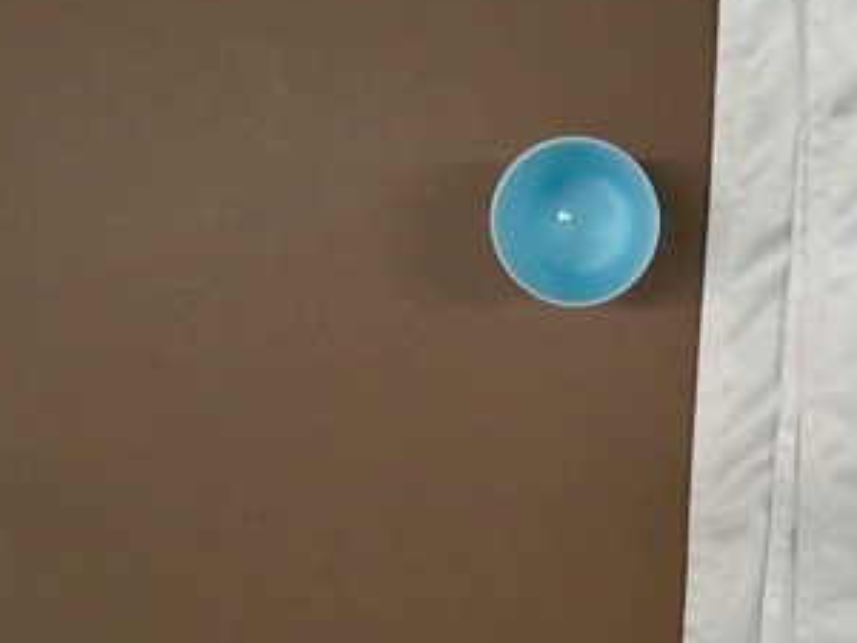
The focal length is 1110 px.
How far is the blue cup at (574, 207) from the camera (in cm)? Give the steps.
True size ≈ 8.2 cm
Opposite edges: (574, 138), (574, 304)
Size in the image = 304 - 138 = 166 px
Depth = focal length * true size / size in the image = 1110 * 8.2 / 166 = 54.8 cm
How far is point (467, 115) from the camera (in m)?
0.58
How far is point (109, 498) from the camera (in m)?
0.61
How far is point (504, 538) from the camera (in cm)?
60.0
